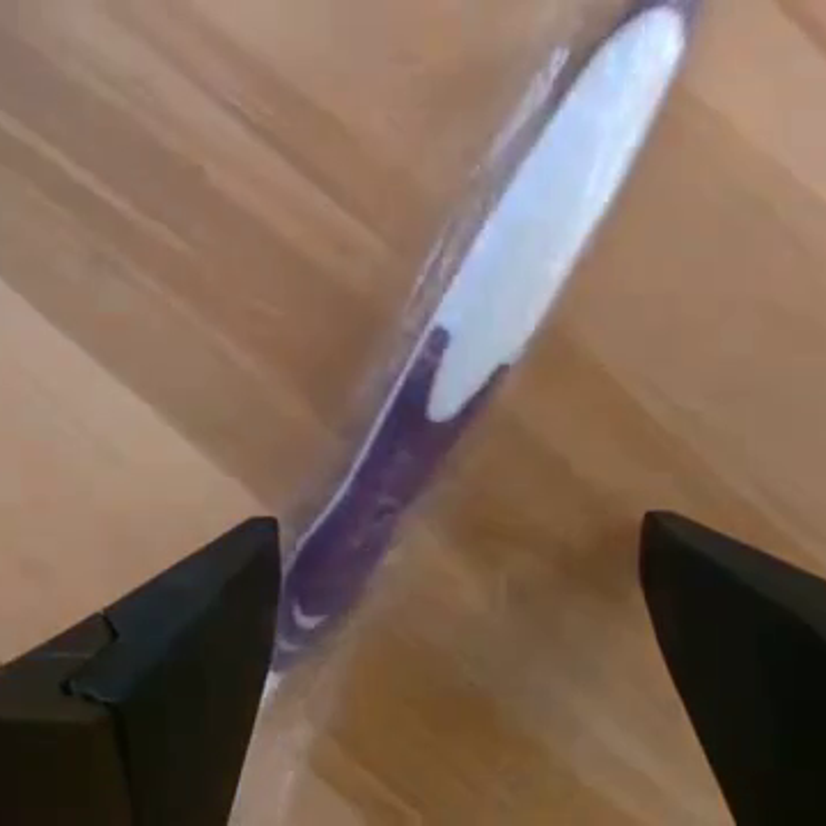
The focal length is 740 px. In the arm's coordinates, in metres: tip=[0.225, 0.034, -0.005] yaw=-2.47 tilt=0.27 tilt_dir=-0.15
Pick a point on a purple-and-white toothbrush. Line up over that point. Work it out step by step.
Purple-and-white toothbrush: pixel (457, 345)
Going straight down, the gripper lands at: (478, 524)
Offset right in the picture ≈ -0.003 m
Offset up in the picture ≈ 0.028 m
Picture right, in the arm's axes = (cos(yaw), sin(yaw)) = (cos(-2.47), sin(-2.47)) = (-0.783, -0.622)
Picture up, in the arm's axes = (-sin(yaw), cos(yaw)) = (0.622, -0.783)
Move = offset right × picture right + offset up × picture up = -0.003 × (-0.783, -0.622) + 0.028 × (0.622, -0.783) = (0.020, -0.020) m
Goal = tip + move = (0.225, 0.034) + (0.020, -0.020) = (0.245, 0.014) m
Length of the move = √(0.020² + (-0.020)²) = 0.028 m
Lined up before the move (within 0.02 m)? 0.028 ≥ 0.02, so no
